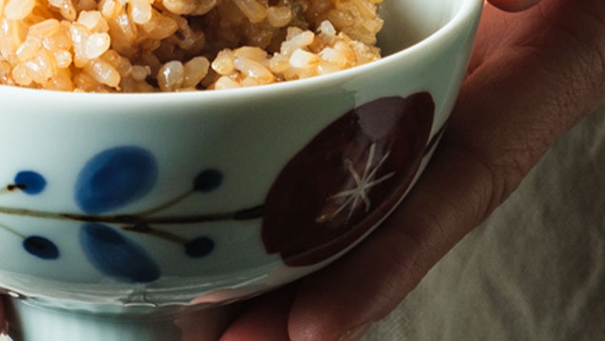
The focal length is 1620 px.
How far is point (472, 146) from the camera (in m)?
0.33
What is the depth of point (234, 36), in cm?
28.4
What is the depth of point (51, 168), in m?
0.25
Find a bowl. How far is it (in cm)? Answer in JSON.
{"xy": [125, 163], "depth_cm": 24.5}
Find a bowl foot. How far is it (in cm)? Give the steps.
Position in the image: (118, 335)
Endpoints: (9, 331), (219, 337)
Size in the image = √((219 − 9)² + (337 − 331)²) = 210 px
Actual size ≈ 3.8 cm
Depth = focal length × actual size / size in the image = 1620 × 3.8 / 210 = 29.3 cm
